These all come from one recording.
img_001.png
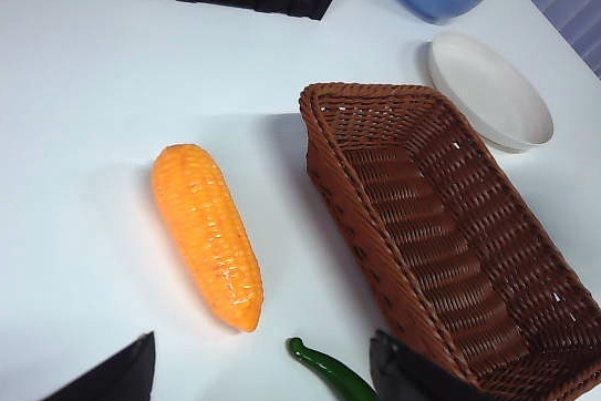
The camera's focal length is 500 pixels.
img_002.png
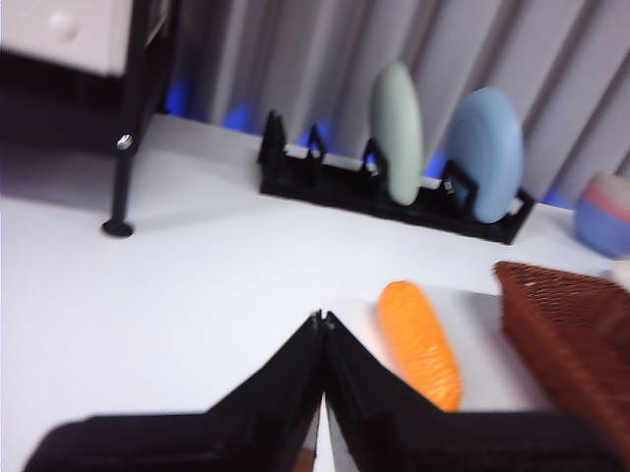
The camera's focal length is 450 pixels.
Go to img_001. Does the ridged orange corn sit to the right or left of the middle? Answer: left
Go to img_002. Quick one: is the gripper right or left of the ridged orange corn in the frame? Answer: left
